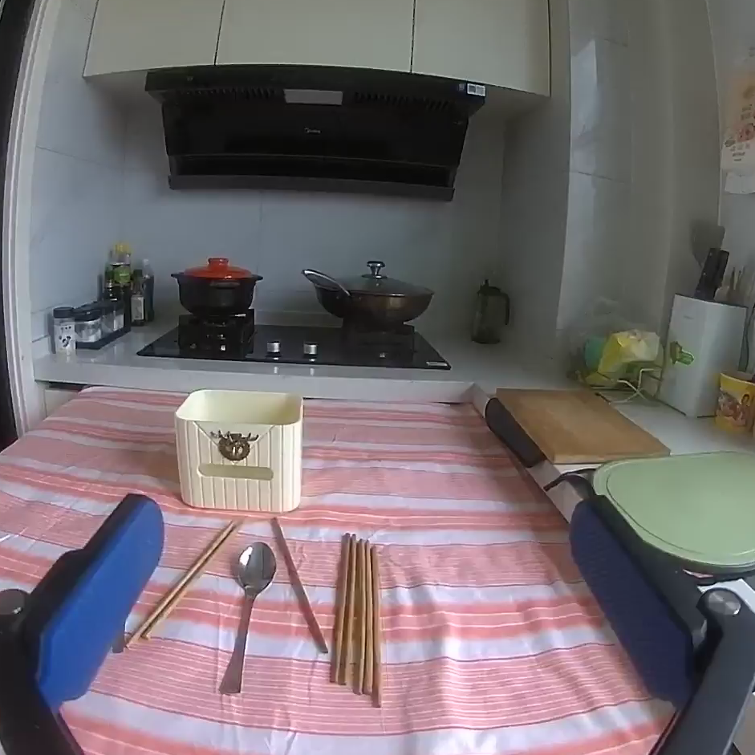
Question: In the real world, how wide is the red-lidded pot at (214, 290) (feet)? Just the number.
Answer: 0.7

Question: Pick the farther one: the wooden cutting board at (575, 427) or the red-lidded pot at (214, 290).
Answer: red-lidded pot

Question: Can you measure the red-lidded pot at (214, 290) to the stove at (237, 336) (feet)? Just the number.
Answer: 0.4

